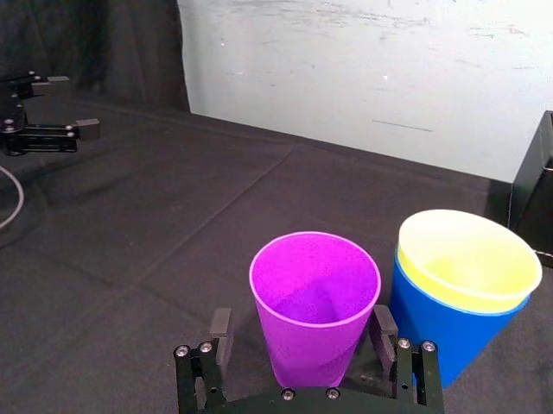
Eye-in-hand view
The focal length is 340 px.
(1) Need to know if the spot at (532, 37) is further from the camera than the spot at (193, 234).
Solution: yes
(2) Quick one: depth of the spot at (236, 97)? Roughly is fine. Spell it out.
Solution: eight hundred sixty millimetres
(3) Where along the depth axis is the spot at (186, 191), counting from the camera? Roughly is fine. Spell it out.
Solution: three hundred eighty-five millimetres
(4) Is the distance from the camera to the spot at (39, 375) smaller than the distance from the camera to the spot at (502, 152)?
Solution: yes
